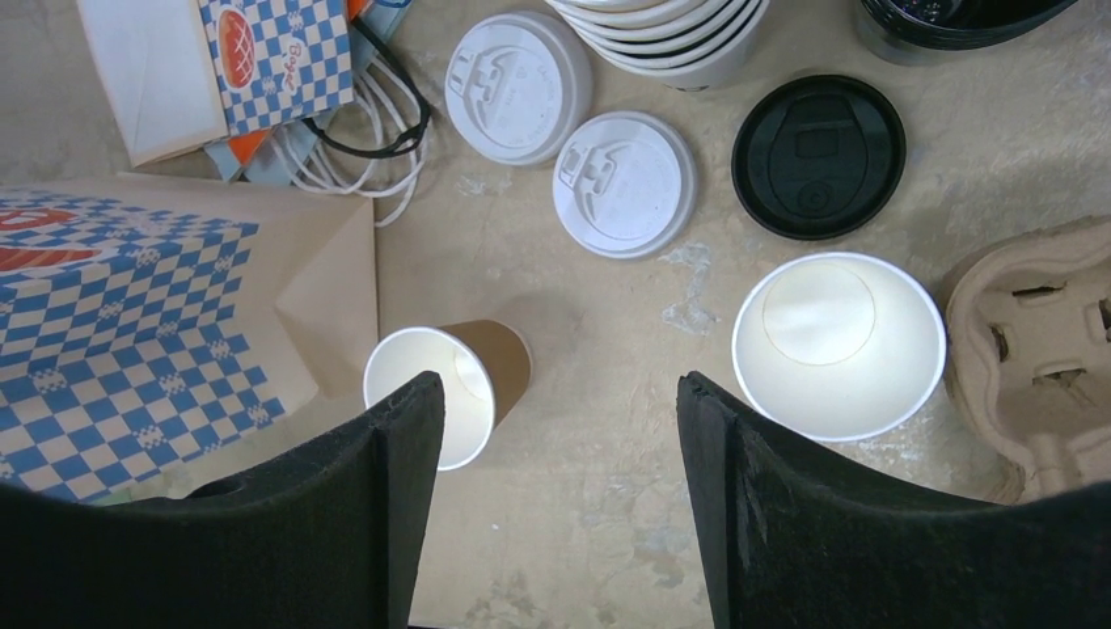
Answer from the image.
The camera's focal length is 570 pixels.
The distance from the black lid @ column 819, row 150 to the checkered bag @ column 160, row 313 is 37.1 cm.
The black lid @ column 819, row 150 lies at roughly 30.1 cm from the camera.
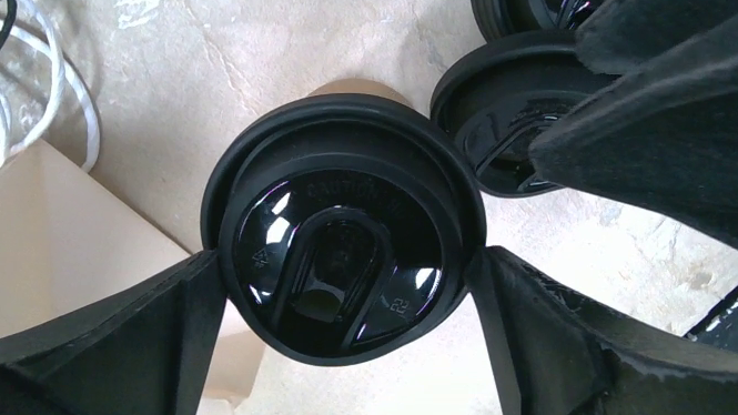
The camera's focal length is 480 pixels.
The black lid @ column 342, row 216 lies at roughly 12.7 cm from the camera.
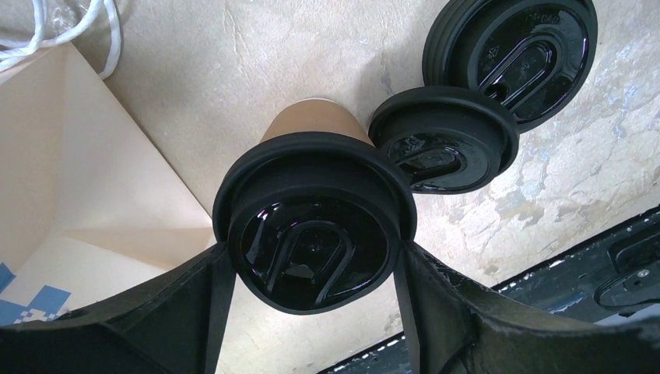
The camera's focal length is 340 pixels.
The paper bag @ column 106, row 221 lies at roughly 19.8 cm from the camera.
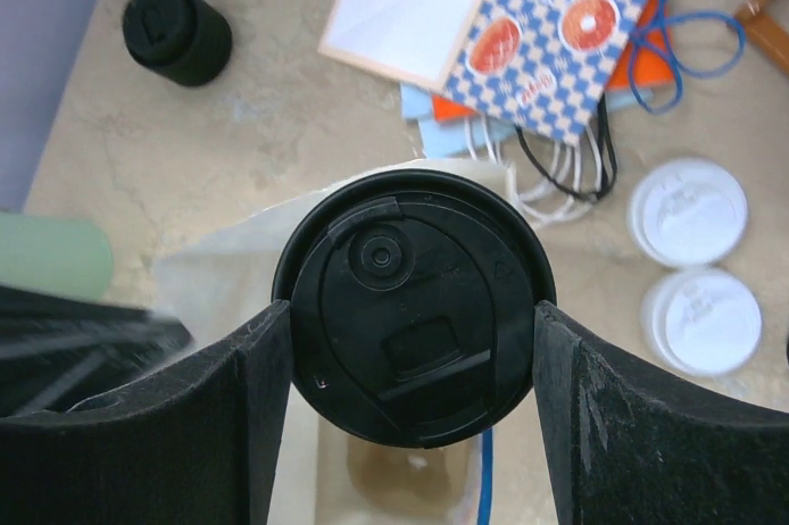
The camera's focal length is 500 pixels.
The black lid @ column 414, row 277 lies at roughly 14.1 cm from the camera.
